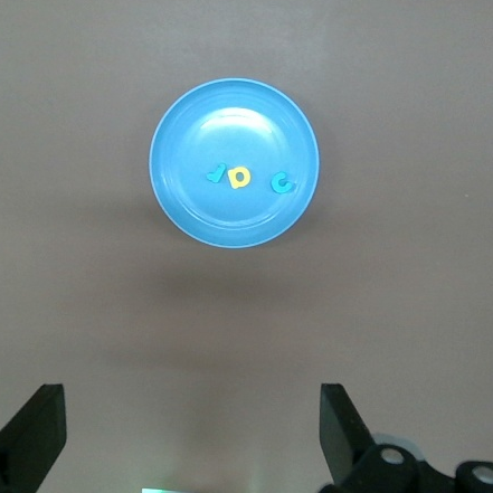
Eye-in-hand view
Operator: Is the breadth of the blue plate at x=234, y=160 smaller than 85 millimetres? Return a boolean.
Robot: false
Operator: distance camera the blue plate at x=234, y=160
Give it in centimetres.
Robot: 52.3 centimetres
